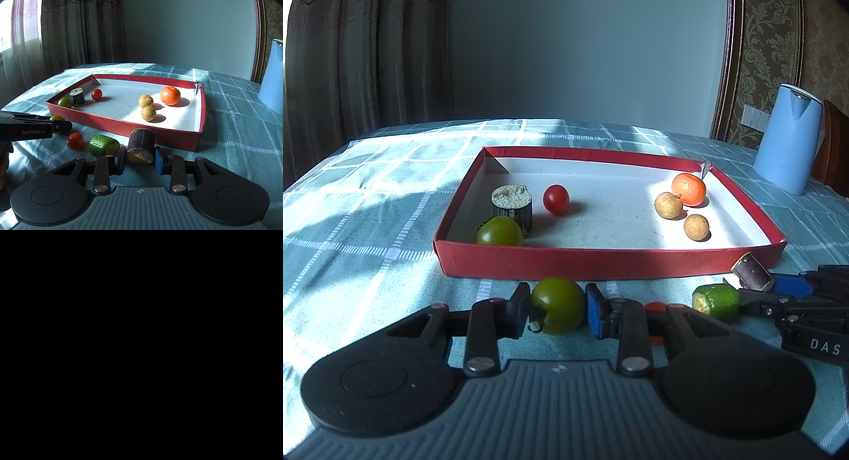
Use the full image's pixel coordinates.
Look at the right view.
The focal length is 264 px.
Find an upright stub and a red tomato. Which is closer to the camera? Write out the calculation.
Upright stub: pixel (513, 209), depth ~ 20.5 cm
Red tomato: pixel (555, 199), depth ~ 24.2 cm
Depths: 20.5 < 24.2
Closer to the camera: upright stub
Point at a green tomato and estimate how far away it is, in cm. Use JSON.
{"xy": [557, 306], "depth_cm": 13.1}
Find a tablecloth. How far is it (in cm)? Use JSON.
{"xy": [354, 220], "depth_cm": 22.4}
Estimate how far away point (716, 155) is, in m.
0.51
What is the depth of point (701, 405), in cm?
4.1
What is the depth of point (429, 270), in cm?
18.2
